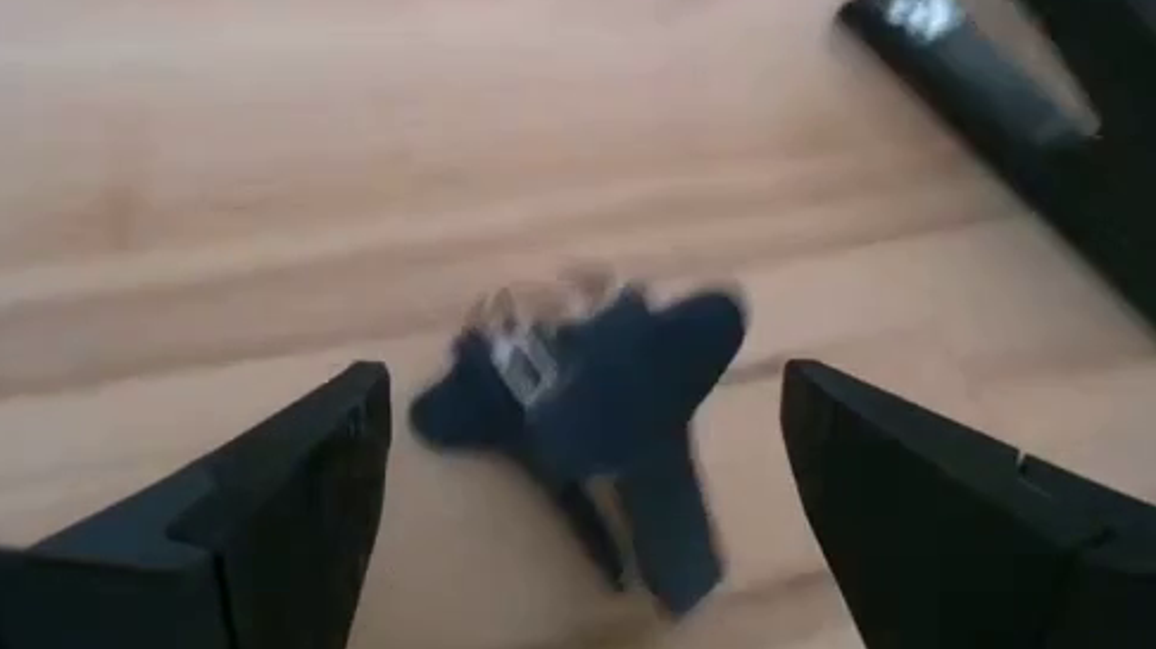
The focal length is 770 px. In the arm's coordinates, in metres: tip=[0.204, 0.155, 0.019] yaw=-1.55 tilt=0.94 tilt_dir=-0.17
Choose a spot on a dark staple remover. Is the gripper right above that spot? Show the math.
Dark staple remover: at (588, 402)
Where the gripper would land: (596, 400)
Error right in the image ≈ -0.003 m
Error up in the image ≈ -0.003 m
Image right, in the arm's axes = (cos(yaw), sin(yaw)) = (cos(-1.55), sin(-1.55)) = (0.021, -1.000)
Image up, in the arm's axes = (-sin(yaw), cos(yaw)) = (1.000, 0.021)
Move = error right * image right + error up * image up = -0.003 * (0.021, -1.000) + (-0.003) * (1.000, 0.021) = (-0.003, 0.003) m
New position = tip + move = (0.204, 0.155) + (-0.003, 0.003) = (0.201, 0.158) m
Length of the move = sqrt((-0.003)^2 + 0.003^2) = 0.004 m
Lined up (within 0.02 m)? 0.004 < 0.02, so yes
